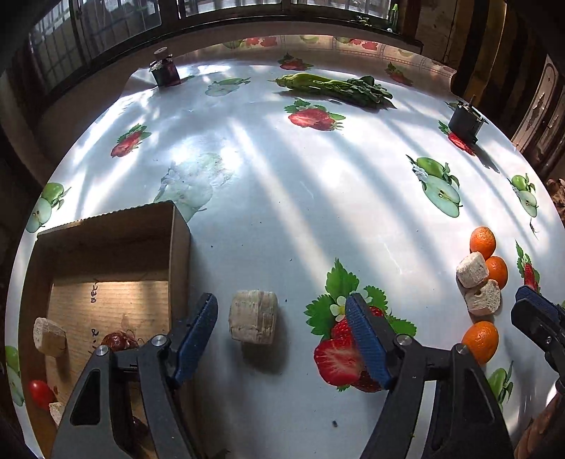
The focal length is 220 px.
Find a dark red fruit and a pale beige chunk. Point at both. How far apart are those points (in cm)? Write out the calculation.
Dark red fruit: pixel (118, 341), depth ≈ 9.5 cm
Pale beige chunk: pixel (253, 317), depth ≈ 10.9 cm
Difference in the image plane ≈ 8.9 cm
Depth difference = 10.9 - 9.5 = 1.4 cm
Total distance = sqrt(difference in the image plane^2 + depth difference^2) = sqrt(8.9^2 + 1.4^2) = 9.0 cm
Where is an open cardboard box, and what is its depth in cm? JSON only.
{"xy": [106, 254], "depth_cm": 14.6}
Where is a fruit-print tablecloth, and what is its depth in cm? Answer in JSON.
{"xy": [283, 177], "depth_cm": 18.9}
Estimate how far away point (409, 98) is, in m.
0.317
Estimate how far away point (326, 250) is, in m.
0.154
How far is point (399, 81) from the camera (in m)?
0.367
